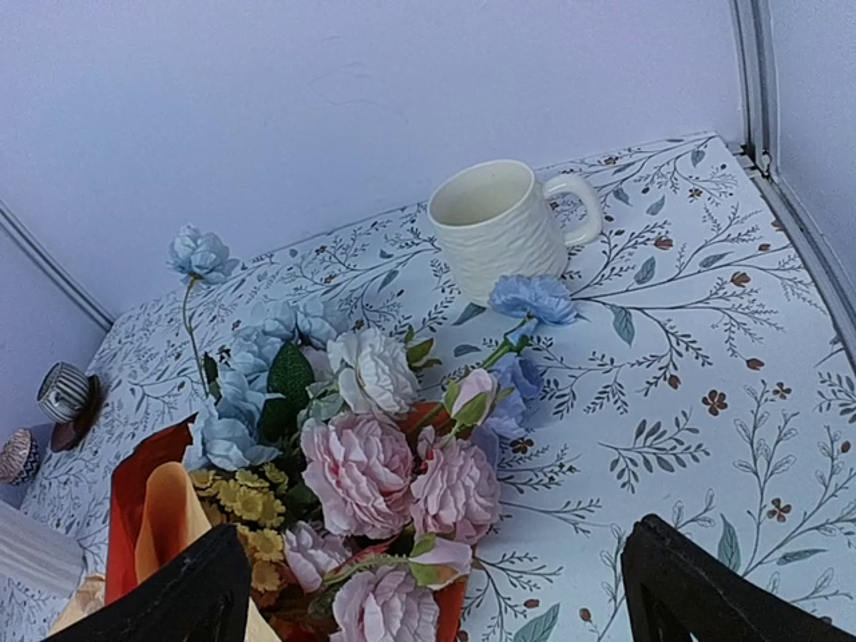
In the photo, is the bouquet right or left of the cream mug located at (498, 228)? Left.
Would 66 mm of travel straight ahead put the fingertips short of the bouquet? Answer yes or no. Yes.
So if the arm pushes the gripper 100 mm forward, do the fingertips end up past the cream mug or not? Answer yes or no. No.
